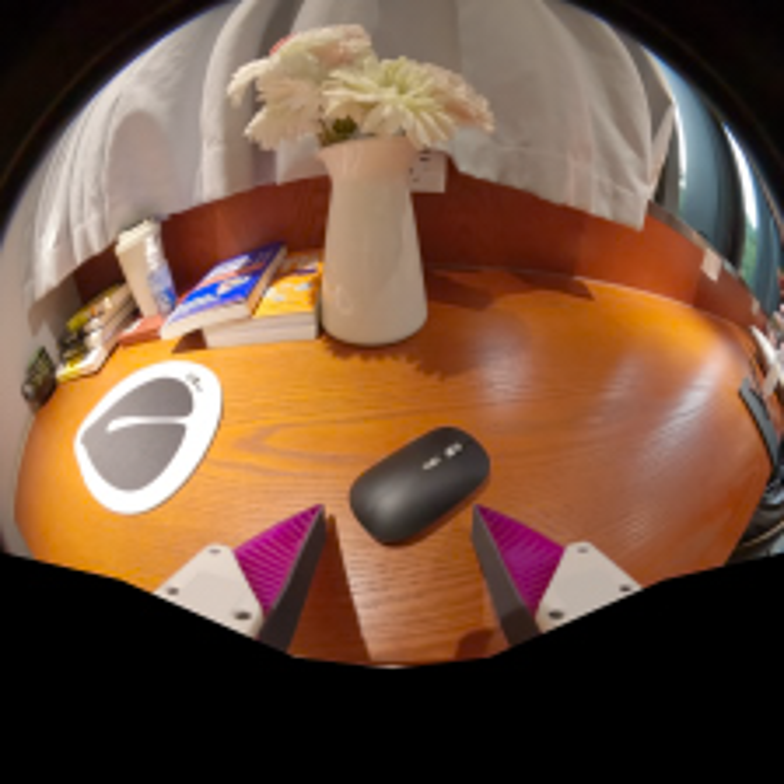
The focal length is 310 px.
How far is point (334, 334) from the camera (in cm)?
33.9
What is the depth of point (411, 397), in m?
0.286
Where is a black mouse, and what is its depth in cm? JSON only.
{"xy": [418, 488], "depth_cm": 18.9}
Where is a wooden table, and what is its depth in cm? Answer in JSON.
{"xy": [526, 386], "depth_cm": 29.5}
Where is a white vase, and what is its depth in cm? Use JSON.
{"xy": [372, 239], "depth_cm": 27.1}
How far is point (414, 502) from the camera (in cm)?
18.5
